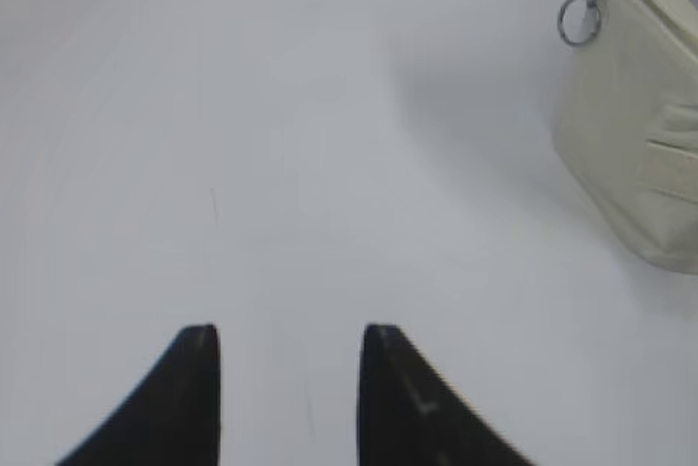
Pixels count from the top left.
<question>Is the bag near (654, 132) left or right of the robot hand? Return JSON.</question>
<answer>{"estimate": "right"}</answer>
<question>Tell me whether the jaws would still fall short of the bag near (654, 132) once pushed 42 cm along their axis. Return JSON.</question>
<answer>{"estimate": false}</answer>
